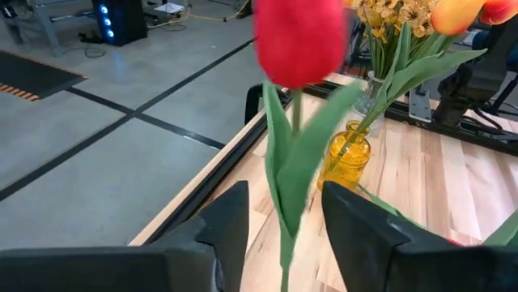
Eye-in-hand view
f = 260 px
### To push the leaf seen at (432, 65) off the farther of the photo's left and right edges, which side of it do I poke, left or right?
right

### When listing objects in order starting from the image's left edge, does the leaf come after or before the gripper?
after

